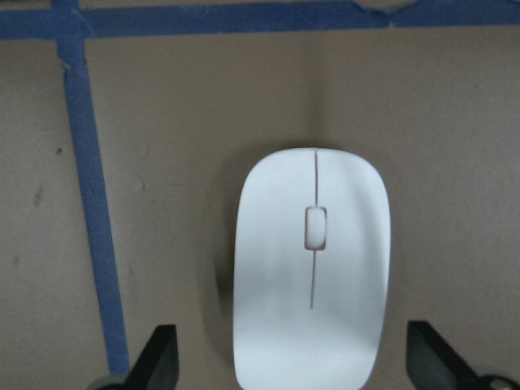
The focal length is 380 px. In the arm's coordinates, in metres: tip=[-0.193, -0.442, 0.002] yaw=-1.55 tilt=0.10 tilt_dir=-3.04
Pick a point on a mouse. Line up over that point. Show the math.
Mouse: at (313, 235)
Where the gripper would land: (289, 331)
Gap right in the picture ≈ 0.007 m
Gap up in the picture ≈ 0.048 m
Picture right, in the arm's axes = (cos(yaw), sin(yaw)) = (cos(-1.55), sin(-1.55)) = (0.021, -1.000)
Picture up, in the arm's axes = (-sin(yaw), cos(yaw)) = (1.000, 0.021)
Move = gap right * picture right + gap up * picture up = 0.007 * (0.021, -1.000) + 0.048 * (1.000, 0.021) = (0.048, -0.006) m
New position = tip + move = (-0.193, -0.442) + (0.048, -0.006) = (-0.145, -0.448) m
Length of the move = sqrt(0.048^2 + (-0.006)^2) = 0.048 m
Lined up before moving (within 0.02 m)? 0.048 >= 0.02, so no
